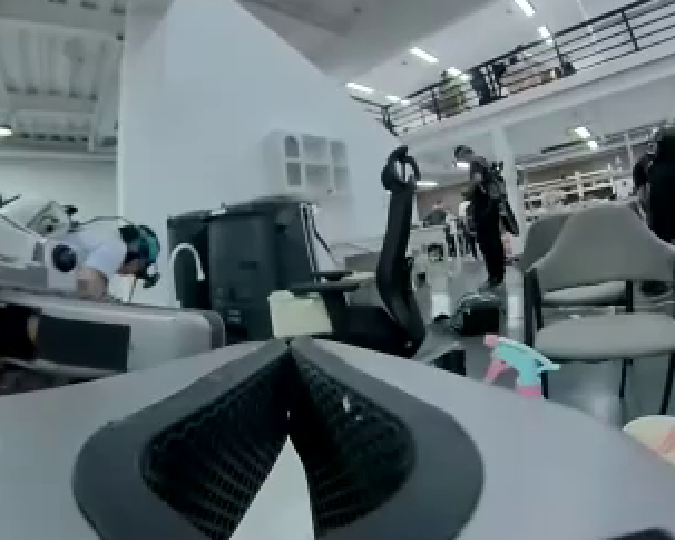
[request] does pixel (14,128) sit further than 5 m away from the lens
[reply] No
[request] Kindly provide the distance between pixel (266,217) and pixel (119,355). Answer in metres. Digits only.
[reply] 1.59
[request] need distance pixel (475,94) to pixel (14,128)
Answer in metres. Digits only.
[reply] 7.28
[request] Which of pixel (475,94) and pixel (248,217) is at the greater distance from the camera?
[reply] pixel (475,94)
